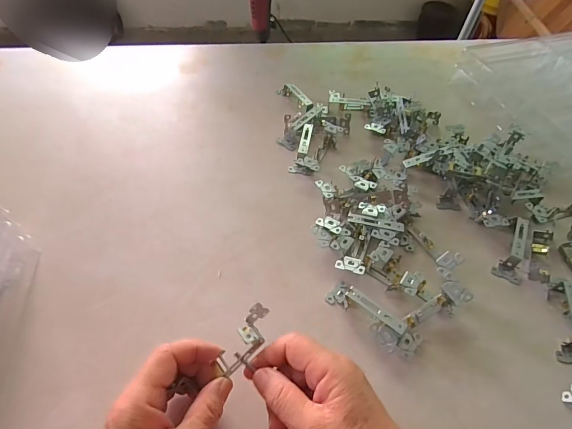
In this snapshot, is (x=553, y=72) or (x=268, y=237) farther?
(x=553, y=72)

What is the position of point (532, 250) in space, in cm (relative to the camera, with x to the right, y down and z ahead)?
(31.1, 4.5, 45.6)

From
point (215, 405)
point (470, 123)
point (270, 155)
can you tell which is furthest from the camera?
point (470, 123)

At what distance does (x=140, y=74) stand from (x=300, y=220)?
440 mm

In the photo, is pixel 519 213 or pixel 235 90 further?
pixel 235 90

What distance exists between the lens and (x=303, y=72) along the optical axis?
27.38 inches

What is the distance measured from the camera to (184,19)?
92.21 inches

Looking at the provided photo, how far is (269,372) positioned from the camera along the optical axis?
29.5 cm

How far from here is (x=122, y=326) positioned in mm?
376

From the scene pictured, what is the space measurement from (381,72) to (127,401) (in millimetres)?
688

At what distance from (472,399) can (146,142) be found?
1.750ft

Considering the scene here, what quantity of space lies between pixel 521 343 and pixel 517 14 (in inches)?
86.78

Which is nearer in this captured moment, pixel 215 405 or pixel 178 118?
pixel 215 405

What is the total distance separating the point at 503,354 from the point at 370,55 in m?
0.600

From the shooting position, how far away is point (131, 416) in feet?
0.821

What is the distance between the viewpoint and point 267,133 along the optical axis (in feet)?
1.909

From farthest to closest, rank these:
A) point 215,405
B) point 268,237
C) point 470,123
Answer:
point 470,123, point 268,237, point 215,405

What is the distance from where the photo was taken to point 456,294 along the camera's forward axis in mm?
372

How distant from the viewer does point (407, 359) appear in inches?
14.48

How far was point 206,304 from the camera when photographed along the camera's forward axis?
396 millimetres

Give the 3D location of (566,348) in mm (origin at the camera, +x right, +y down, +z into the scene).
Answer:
(302, 145, 389)

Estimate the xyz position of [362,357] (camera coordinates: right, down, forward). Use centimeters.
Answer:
(7.9, 14.7, 37.3)

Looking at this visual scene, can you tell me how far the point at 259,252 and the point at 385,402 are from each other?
0.685 ft
